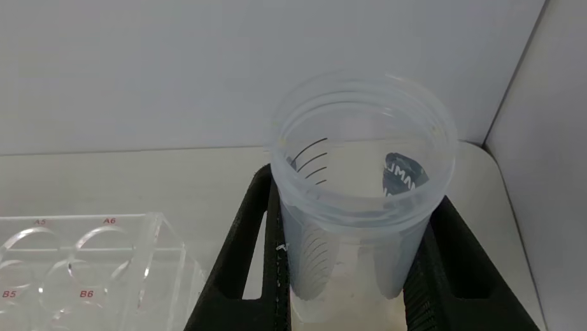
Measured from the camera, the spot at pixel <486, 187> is 27.5 centimetres away.
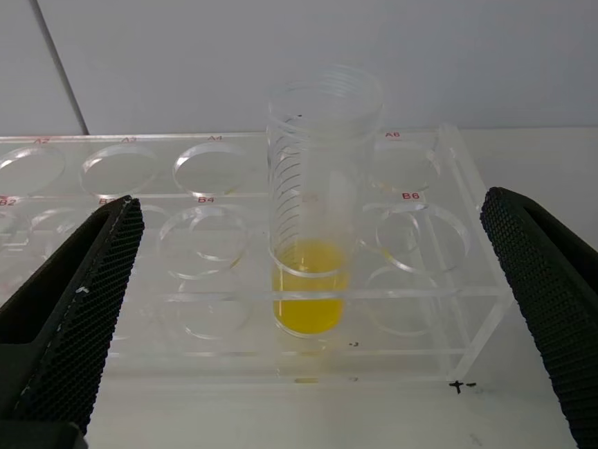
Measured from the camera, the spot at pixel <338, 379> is 19.0 centimetres away.
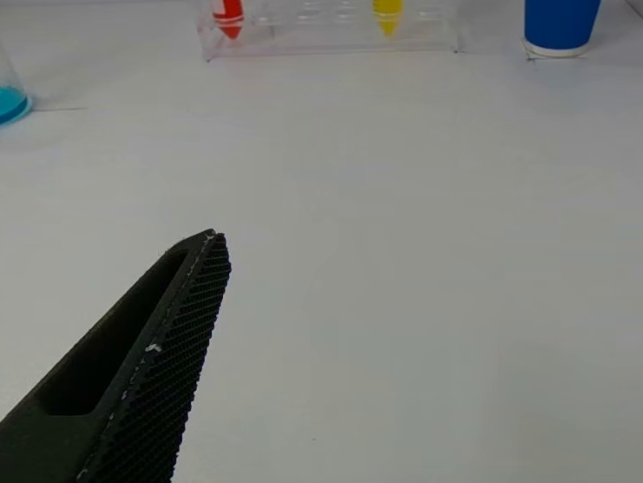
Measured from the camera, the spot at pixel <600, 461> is 20.5 centimetres away.
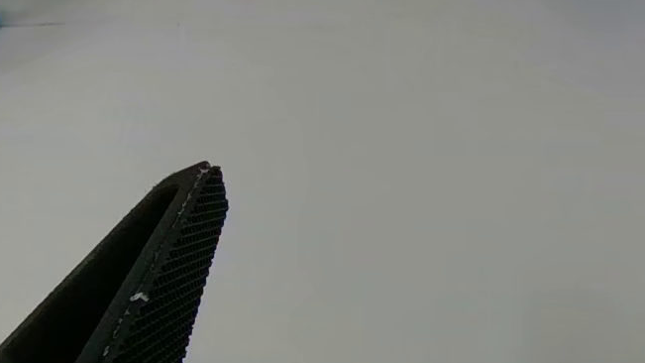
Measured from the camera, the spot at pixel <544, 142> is 32.5 centimetres away.
